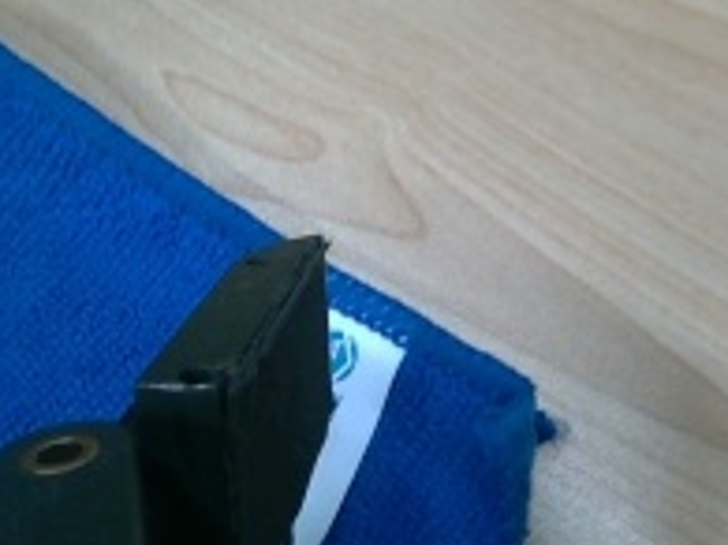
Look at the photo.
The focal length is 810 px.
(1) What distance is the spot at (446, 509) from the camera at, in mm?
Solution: 110
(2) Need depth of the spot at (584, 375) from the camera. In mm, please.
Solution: 129
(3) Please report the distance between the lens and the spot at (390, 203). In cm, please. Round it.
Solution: 15
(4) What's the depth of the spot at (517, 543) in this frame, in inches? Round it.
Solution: 5
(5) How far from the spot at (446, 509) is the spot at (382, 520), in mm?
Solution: 11
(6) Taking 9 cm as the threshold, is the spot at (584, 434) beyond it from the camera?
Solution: Yes
